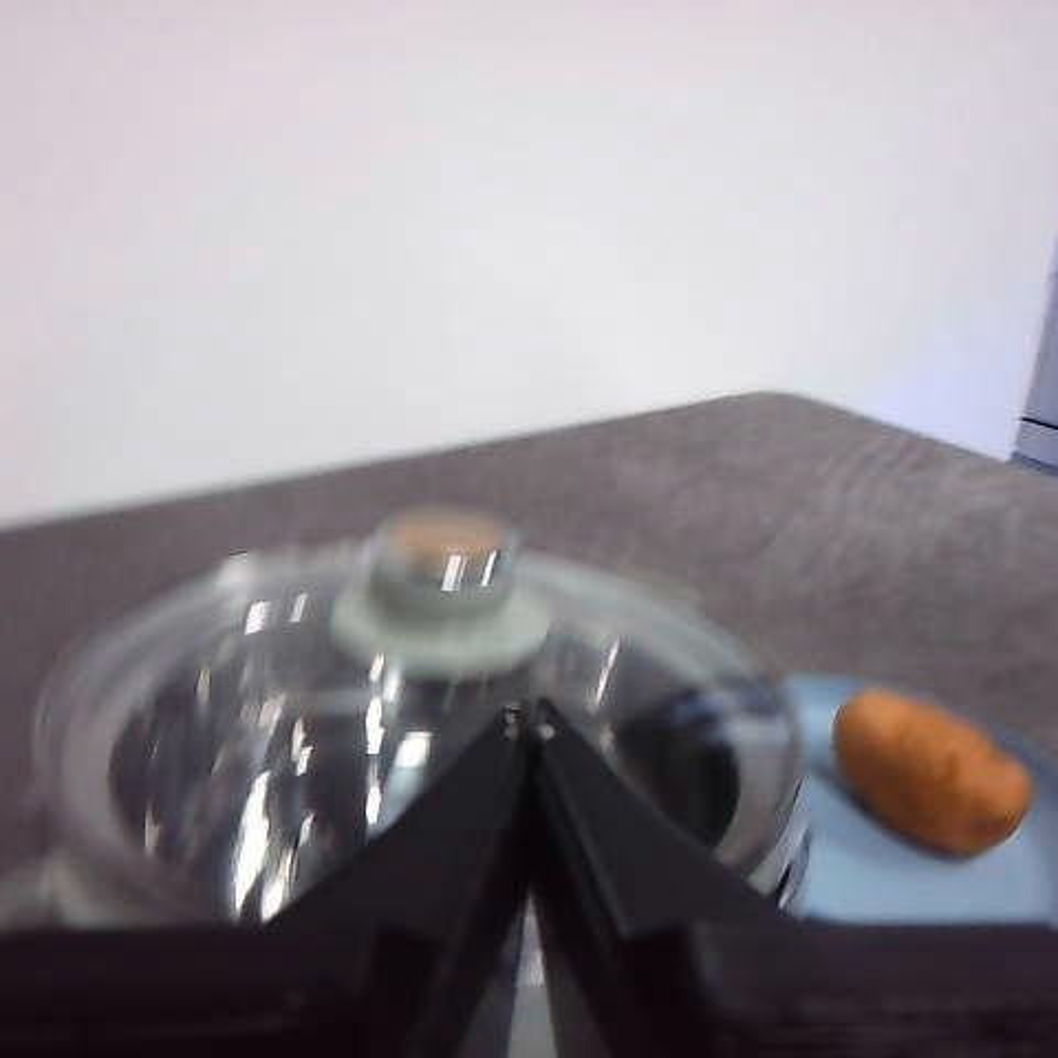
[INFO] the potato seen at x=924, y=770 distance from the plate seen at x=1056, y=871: 8 cm
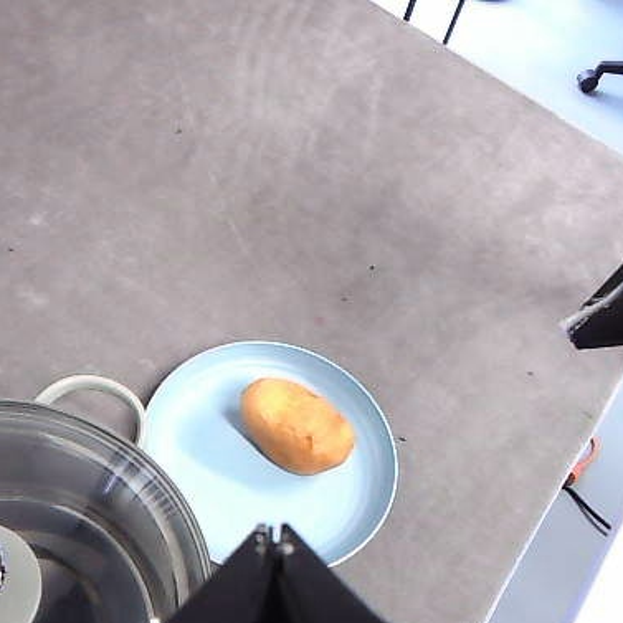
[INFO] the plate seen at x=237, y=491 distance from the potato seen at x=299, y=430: 7 cm
